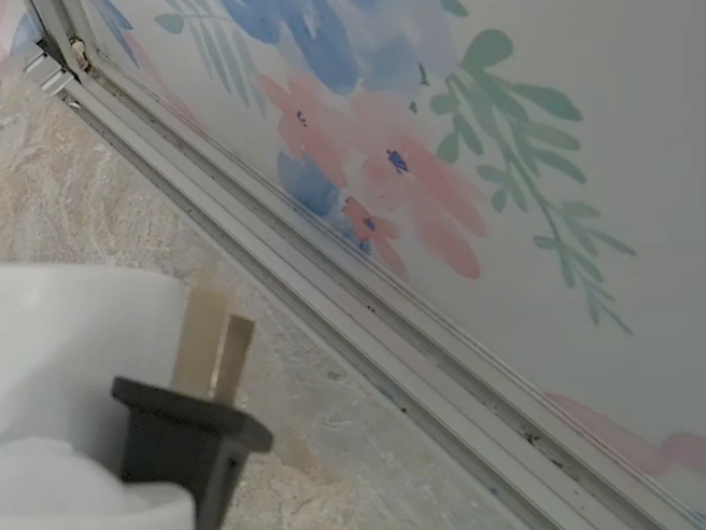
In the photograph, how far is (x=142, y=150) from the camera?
20.35 inches

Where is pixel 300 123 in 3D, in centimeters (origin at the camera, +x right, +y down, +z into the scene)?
(-2.9, -6.6, 38.1)

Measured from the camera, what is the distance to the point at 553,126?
26.1 cm

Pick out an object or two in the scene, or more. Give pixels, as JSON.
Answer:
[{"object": "black plug", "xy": [192, 444]}]

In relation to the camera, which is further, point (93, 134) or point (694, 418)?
point (93, 134)

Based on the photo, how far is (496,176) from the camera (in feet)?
0.970

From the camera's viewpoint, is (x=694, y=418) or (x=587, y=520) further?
(x=587, y=520)

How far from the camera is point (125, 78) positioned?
52.2cm

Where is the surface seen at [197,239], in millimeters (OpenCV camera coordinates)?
(-101, -16, 471)

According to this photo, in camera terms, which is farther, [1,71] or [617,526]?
[1,71]

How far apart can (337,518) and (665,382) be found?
0.149 meters

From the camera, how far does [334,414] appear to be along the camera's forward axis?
40.5 centimetres

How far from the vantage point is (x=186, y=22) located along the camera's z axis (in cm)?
39.9

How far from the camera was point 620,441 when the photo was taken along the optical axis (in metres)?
0.356

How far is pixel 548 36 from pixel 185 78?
262 millimetres

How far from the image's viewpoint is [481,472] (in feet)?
1.283

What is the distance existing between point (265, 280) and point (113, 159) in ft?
0.514
